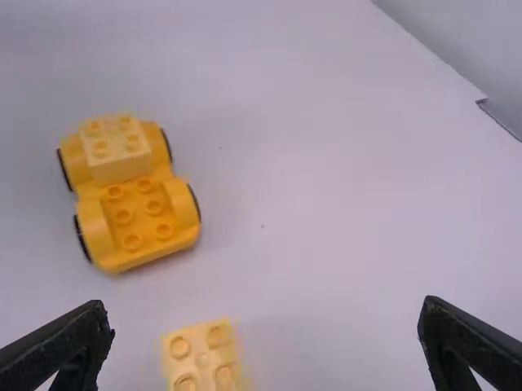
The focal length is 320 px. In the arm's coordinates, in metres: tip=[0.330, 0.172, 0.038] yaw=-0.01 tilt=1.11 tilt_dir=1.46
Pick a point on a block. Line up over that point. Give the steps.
Block: pixel (200, 353)
Going straight down, the gripper lands at: (239, 355)
Gap right in the picture ≈ -0.017 m
Gap up in the picture ≈ 0.000 m
Picture right, in the arm's axes = (cos(yaw), sin(yaw)) = (cos(-0.01), sin(-0.01)) = (1.000, -0.010)
Picture up, in the arm's axes = (-sin(yaw), cos(yaw)) = (0.010, 1.000)
Move = gap right × picture right + gap up × picture up = -0.017 × (1.000, -0.010) + 0.000 × (0.010, 1.000) = (-0.017, 0.000) m
Goal = tip + move = (0.330, 0.172) + (-0.017, 0.000) = (0.313, 0.172) m
Length of the move = √((-0.017)² + 0.000²) = 0.017 m
Already lined up (within 0.02 m)? 0.017 < 0.02, so yes
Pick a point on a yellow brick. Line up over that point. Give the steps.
Yellow brick: pixel (118, 151)
Going straight down, the gripper lands at: (239, 355)
Gap right in the picture ≈ -0.071 m
Gap up in the picture ≈ 0.092 m
Picture right, in the arm's axes = (cos(yaw), sin(yaw)) = (cos(-0.01), sin(-0.01)) = (1.000, -0.010)
Picture up, in the arm's axes = (-sin(yaw), cos(yaw)) = (0.010, 1.000)
Move = gap right × picture right + gap up × picture up = -0.071 × (1.000, -0.010) + 0.092 × (0.010, 1.000) = (-0.070, 0.093) m
Goal = tip + move = (0.330, 0.172) + (-0.070, 0.093) = (0.260, 0.265) m
Length of the move = √((-0.070)² + 0.093²) = 0.116 m
Already lined up (within 0.02 m)? 0.116 ≥ 0.02, so no
